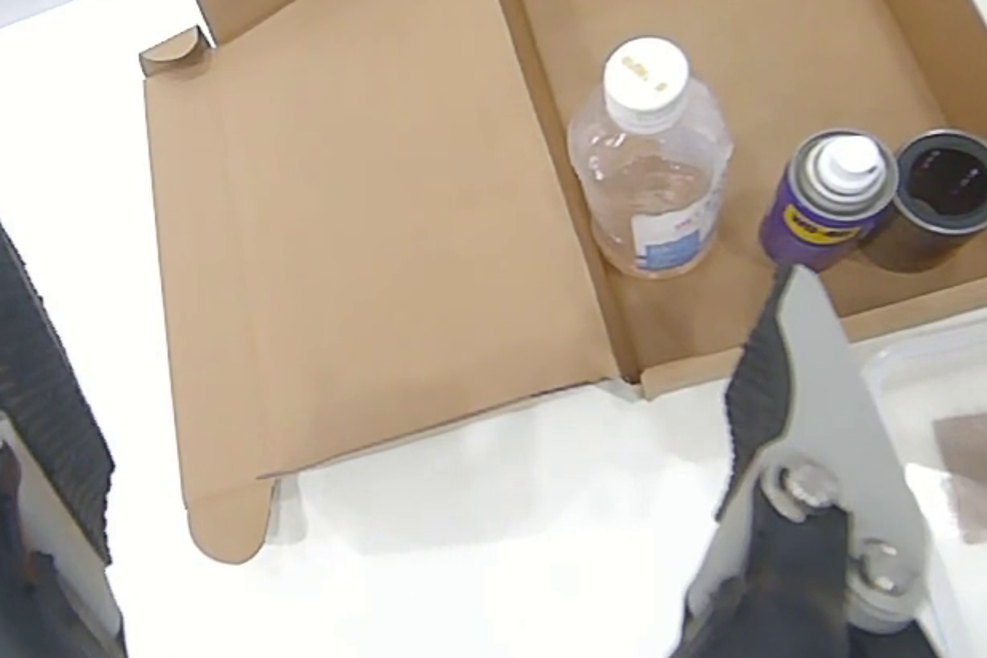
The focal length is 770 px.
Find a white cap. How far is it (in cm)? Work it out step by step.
Pixel: (647, 74)
Edge pixels: (646, 37), (646, 133)
Span in pixels = 133 - 37 = 96 px
Actual span ≈ 3.5 cm
Depth = focal length · actual span / span in pixels = 770 · 3.5 / 96 = 28.1 cm
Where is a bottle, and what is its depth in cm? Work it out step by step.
Pixel: (647, 149)
Edge pixels: (582, 180), (726, 134)
Span in pixels = √((726 - 582)² + (180 - 134)²) = 151 px
Actual span ≈ 6.1 cm
Depth = focal length · actual span / span in pixels = 770 · 6.1 / 151 = 31.1 cm
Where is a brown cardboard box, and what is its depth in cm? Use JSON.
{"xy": [371, 219], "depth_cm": 44.9}
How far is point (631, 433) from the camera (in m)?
0.416
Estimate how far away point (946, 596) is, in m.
0.351
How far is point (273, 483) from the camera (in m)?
0.430
